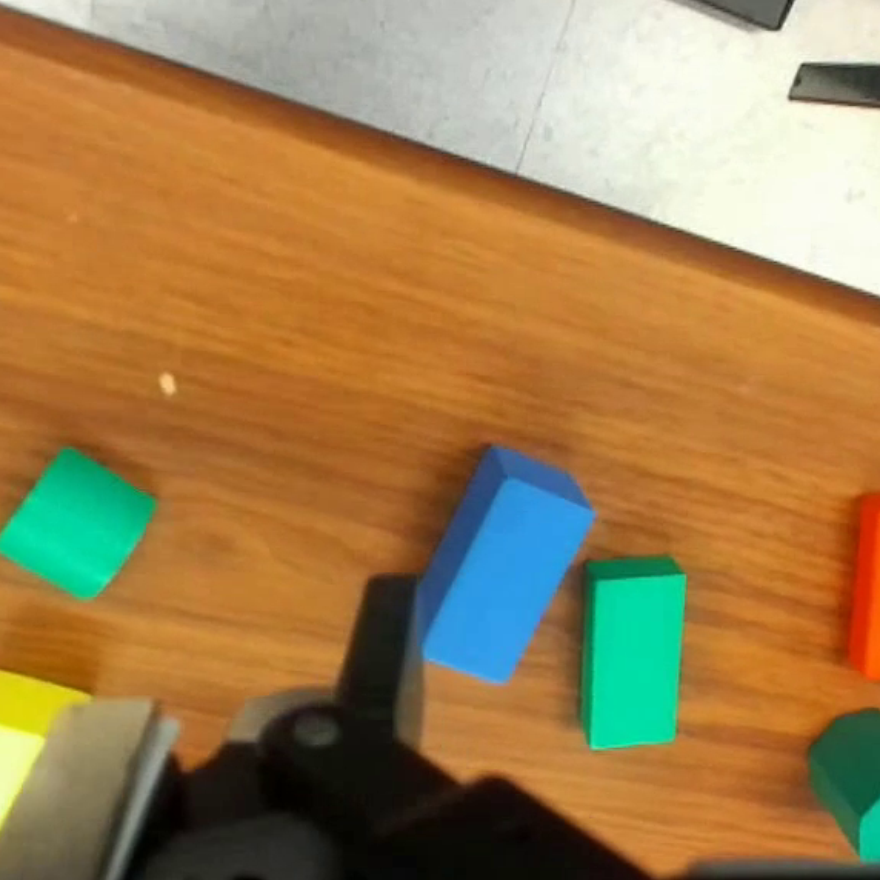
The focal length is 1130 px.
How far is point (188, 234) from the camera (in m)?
0.302
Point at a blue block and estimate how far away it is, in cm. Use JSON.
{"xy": [522, 519], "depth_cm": 31.5}
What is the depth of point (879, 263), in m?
1.217
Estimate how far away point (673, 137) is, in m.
1.119
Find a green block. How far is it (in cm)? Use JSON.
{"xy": [633, 650], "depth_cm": 35.5}
